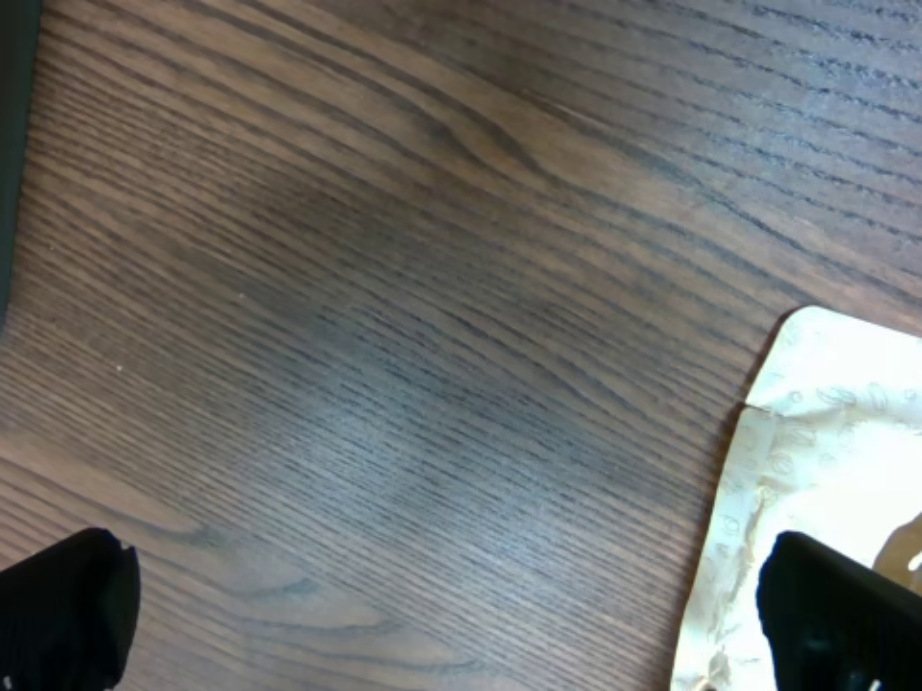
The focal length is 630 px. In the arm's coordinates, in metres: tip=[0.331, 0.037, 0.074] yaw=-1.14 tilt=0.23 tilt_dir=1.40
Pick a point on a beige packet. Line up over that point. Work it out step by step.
Beige packet: at (882, 450)
Going straight down, the gripper lands at: (482, 378)
Offset right in the image ≈ 0.096 m
Offset up in the image ≈ -0.006 m
Image right, in the arm's axes = (cos(yaw), sin(yaw)) = (cos(-1.14), sin(-1.14)) = (0.418, -0.909)
Image up, in the arm's axes = (-sin(yaw), cos(yaw)) = (0.909, 0.418)
Move = offset right × image right + offset up × image up = 0.096 × (0.418, -0.909) + (-0.006) × (0.909, 0.418) = (0.035, -0.090) m
Goal = tip + move = (0.331, 0.037) + (0.035, -0.090) = (0.366, -0.053) m
Distance to move = √(0.035² + (-0.090)²) = 0.097 m
Lined up before moving (within 0.02 m)? 0.097 ≥ 0.02, so no
